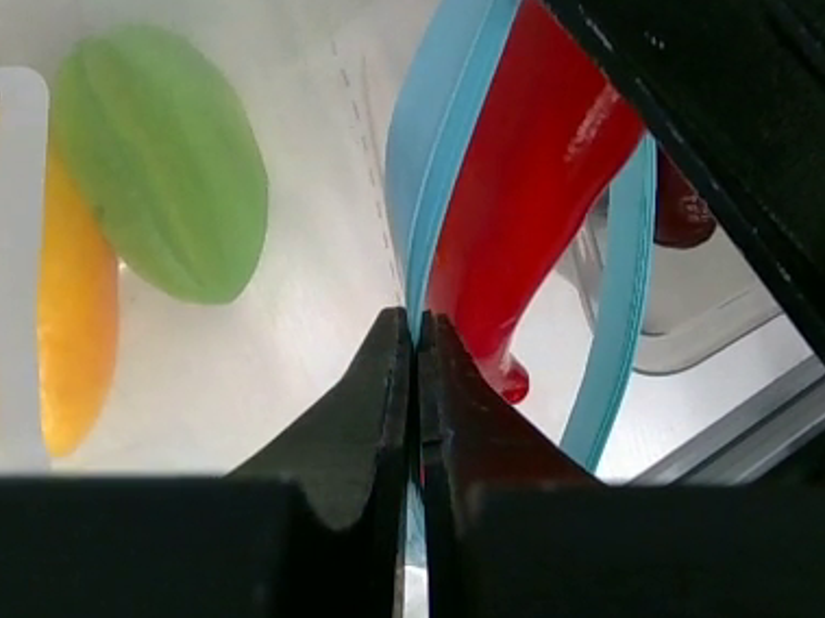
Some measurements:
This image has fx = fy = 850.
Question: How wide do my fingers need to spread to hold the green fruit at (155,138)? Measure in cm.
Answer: Close to 6.0 centimeters.

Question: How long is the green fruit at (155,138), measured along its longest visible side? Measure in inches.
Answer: I'd guess 4.0 inches.

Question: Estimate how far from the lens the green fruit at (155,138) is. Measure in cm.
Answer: 27.7 centimeters, roughly.

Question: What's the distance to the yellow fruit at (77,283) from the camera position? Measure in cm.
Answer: It's 27.7 centimeters away.

